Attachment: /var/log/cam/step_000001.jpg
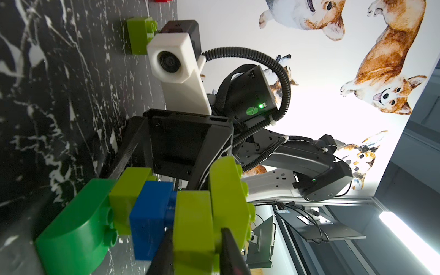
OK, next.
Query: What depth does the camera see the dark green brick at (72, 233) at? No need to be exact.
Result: 82 millimetres
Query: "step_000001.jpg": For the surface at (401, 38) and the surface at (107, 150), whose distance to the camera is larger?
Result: the surface at (401, 38)
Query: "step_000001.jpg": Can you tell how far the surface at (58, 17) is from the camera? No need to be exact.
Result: 84 millimetres
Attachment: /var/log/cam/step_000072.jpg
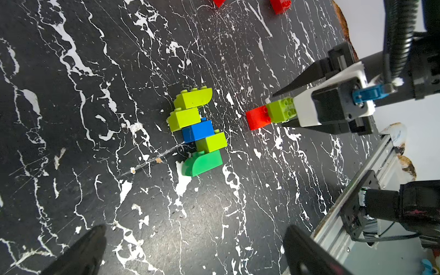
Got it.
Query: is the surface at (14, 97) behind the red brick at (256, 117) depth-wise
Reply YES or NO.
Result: NO
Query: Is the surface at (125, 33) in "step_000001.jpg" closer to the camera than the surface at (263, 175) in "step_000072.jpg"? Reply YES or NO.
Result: YES
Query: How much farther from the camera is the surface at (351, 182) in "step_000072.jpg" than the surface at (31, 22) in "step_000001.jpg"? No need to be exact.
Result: 433 millimetres
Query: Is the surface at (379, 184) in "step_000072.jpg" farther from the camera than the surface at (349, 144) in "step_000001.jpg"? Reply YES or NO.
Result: NO
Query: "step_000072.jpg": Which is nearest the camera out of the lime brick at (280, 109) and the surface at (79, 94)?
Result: the surface at (79, 94)
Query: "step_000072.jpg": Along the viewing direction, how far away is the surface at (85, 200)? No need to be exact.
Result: 177 millimetres
